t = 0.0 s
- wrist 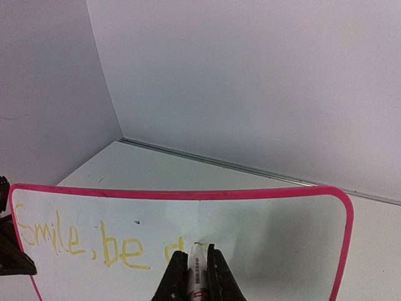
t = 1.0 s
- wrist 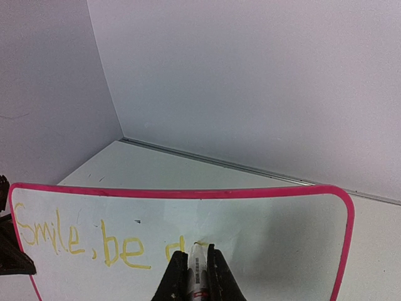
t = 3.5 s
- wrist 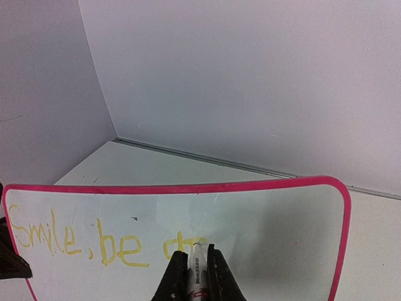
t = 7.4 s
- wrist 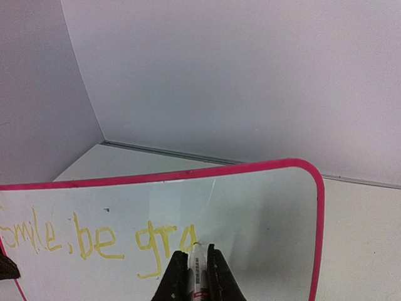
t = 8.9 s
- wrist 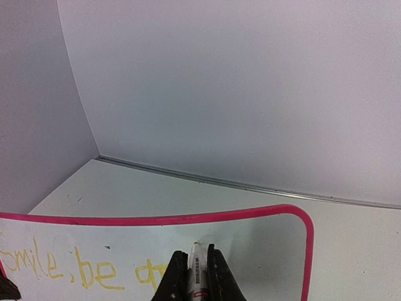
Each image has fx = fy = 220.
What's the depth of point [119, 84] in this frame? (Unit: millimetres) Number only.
598
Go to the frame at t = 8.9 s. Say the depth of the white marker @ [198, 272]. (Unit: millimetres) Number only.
73
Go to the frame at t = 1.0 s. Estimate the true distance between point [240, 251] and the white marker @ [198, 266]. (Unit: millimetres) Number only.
73
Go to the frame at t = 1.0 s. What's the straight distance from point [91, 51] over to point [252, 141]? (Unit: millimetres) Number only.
645
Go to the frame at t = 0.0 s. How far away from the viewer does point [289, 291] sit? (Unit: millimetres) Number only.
130
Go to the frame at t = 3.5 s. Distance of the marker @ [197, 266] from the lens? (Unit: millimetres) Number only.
77
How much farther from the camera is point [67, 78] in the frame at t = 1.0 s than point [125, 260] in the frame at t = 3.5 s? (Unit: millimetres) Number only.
462
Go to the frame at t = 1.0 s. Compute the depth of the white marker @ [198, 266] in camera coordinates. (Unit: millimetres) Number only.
77
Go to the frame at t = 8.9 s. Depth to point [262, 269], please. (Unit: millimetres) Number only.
139
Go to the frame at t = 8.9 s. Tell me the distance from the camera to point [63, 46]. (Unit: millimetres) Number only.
616
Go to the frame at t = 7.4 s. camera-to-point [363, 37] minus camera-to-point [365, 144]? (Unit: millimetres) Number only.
-107
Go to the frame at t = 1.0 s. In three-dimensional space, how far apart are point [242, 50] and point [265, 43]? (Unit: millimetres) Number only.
54
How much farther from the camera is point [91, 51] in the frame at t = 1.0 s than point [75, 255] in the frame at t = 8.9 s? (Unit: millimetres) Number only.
514
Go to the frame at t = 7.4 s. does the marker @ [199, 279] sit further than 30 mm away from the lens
yes
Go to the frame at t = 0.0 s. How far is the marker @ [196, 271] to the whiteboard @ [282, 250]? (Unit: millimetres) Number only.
87
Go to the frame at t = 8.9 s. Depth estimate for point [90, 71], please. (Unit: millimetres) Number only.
626
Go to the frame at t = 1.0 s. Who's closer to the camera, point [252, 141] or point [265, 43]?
point [265, 43]
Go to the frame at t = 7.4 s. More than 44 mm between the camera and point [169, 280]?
yes
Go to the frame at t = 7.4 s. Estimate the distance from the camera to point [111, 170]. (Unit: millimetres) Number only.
635
